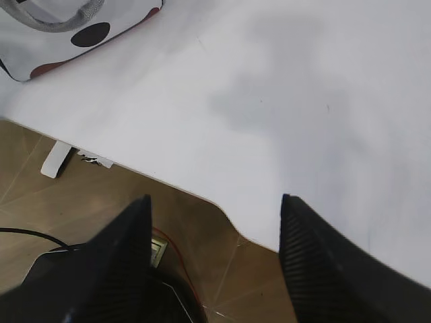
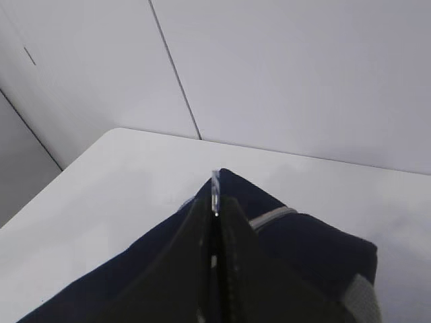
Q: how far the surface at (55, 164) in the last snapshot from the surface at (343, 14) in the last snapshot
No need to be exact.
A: around 104 centimeters
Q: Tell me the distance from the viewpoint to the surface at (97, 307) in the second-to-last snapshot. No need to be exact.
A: around 7 centimeters
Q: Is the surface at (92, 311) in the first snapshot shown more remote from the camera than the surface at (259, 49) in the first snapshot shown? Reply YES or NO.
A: NO
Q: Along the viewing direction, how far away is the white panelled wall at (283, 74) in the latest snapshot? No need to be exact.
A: around 46 centimeters
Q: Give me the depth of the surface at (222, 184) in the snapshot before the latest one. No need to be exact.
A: around 41 centimeters
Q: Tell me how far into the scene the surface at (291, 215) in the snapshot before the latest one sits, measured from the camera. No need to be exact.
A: around 10 centimeters
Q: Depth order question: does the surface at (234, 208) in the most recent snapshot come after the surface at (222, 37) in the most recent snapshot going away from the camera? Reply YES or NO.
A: NO
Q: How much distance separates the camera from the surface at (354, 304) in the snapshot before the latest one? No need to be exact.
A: around 6 centimeters
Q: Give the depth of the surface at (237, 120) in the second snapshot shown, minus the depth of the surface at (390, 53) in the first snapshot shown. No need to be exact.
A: 11 centimeters
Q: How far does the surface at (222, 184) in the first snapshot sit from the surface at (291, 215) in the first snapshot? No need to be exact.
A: around 31 centimeters
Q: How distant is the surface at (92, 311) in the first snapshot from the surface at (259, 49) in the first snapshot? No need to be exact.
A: around 44 centimeters
